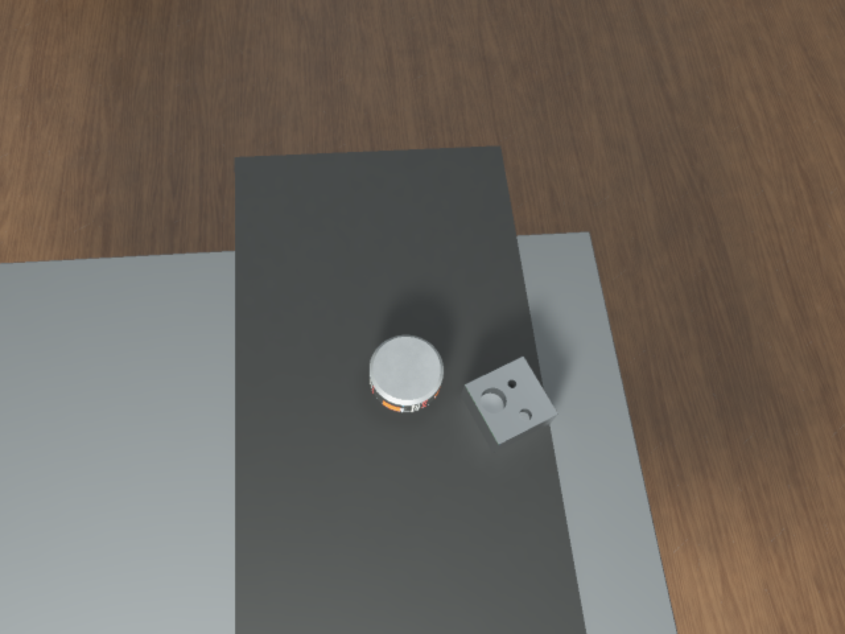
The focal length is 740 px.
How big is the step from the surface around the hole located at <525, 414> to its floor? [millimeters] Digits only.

13

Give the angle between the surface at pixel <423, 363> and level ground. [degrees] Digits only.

0

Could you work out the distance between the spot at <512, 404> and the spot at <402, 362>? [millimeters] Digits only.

134

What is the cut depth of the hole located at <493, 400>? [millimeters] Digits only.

20

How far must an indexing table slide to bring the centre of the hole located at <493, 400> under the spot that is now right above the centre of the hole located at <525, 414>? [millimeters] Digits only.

39

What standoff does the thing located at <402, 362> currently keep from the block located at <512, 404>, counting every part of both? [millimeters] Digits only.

26

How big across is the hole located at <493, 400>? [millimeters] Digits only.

30

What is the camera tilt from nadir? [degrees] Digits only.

24

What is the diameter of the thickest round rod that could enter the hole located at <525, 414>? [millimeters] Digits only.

15

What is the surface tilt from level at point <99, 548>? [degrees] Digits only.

0

